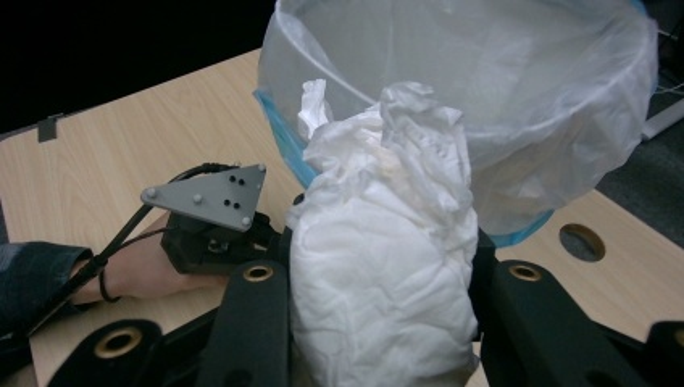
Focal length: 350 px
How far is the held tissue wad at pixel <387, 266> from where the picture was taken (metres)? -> 0.071
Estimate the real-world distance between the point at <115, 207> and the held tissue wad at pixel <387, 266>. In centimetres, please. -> 44.3
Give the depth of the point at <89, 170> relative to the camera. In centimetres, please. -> 44.6
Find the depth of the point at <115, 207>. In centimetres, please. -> 41.5
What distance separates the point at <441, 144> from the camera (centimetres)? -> 8.9
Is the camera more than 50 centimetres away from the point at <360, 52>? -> nope
